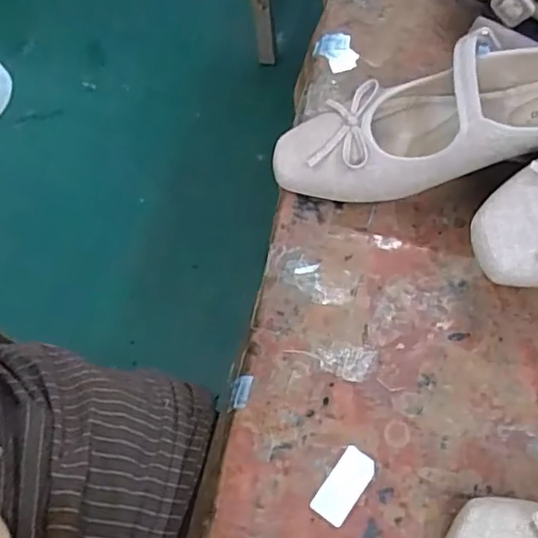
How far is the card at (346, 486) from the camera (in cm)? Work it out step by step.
Endpoints: (366, 454), (323, 518)
True span ≈ 4.4 cm
Span in pixels = √((366 - 323)² + (518 - 454)²) = 77 px
Focal length ≈ 610 px
Depth = focal length · true span / span in pixels = 610 · 4.4 / 77 = 34.9 cm
